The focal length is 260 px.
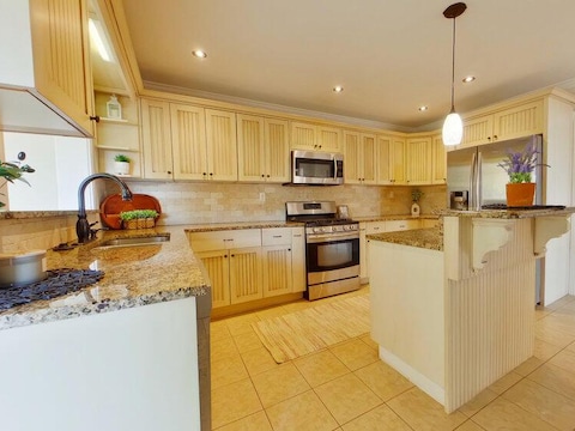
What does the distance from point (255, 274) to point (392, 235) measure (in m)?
1.65

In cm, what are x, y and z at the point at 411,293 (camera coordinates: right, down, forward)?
(80, 50, 159)

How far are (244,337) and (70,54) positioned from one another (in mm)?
2187

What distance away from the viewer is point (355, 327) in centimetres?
240

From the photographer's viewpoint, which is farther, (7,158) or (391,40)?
(391,40)

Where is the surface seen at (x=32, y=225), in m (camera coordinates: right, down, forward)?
(-1.17, 0.05, 1.39)

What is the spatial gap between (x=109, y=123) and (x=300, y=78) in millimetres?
1906

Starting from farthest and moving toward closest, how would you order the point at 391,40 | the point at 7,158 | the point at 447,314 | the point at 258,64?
the point at 258,64 > the point at 391,40 > the point at 7,158 > the point at 447,314

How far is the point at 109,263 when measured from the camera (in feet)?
3.70

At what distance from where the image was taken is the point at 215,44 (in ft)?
7.63

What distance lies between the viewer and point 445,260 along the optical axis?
1346mm

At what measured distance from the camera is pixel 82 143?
7.73ft

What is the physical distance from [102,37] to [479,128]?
147 inches

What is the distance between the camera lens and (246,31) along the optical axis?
2.13m

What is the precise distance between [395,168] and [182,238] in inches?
134

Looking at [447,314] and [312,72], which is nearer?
[447,314]

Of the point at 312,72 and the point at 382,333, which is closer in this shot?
the point at 382,333

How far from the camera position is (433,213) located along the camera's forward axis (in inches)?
161

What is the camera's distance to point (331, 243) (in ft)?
10.6

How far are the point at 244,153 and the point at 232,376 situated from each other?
225cm

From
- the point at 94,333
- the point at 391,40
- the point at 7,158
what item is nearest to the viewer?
the point at 94,333

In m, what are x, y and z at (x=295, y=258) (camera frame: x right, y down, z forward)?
(0.12, 0.50, 3.12)

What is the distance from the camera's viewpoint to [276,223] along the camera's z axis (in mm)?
3337
